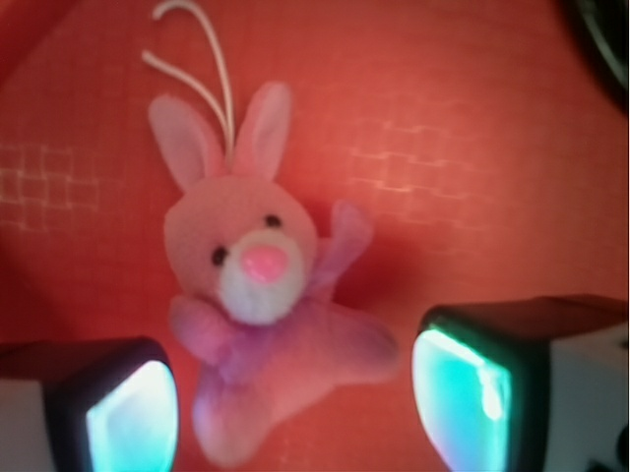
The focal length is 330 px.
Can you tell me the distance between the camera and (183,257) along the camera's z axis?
7.0 centimetres

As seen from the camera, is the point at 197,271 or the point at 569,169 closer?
the point at 197,271

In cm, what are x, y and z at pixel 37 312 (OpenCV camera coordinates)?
(-8.5, 2.3, 10.0)

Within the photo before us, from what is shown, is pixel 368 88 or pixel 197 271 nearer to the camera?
pixel 197 271

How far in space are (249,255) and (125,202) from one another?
0.06 m

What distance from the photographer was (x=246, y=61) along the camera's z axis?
0.09 m

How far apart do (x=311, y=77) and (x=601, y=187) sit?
0.10 metres

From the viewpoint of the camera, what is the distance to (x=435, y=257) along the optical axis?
9.9 cm

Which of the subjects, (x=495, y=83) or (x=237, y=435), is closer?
(x=237, y=435)

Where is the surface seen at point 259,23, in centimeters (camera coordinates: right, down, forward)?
(-1.1, -5.9, 8.6)

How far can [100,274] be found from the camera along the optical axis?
0.321 feet

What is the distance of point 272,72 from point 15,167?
0.271 feet

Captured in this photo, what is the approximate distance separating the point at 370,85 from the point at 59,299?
115 mm

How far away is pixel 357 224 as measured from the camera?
0.251 feet

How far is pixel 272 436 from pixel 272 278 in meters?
0.08

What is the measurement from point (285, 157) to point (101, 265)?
0.07 m

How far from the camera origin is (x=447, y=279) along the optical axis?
100 millimetres

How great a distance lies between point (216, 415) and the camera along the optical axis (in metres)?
0.06

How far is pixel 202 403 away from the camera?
6.3 centimetres

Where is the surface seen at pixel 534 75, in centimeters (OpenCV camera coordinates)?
(6.9, -4.9, 8.9)

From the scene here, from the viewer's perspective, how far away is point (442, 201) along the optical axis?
0.10 metres
